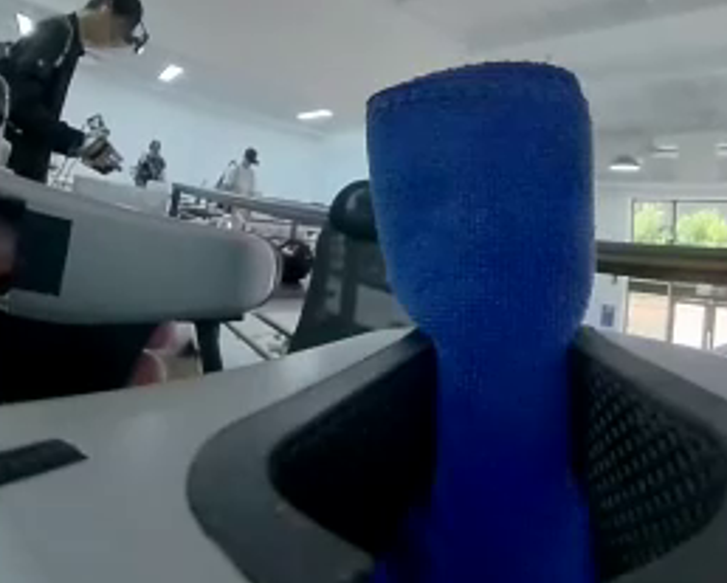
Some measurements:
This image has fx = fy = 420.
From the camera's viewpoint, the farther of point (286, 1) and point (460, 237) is point (286, 1).
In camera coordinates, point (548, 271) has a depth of 9.1 cm.
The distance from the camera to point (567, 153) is 8.7 cm.
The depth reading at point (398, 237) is 10.5 cm.
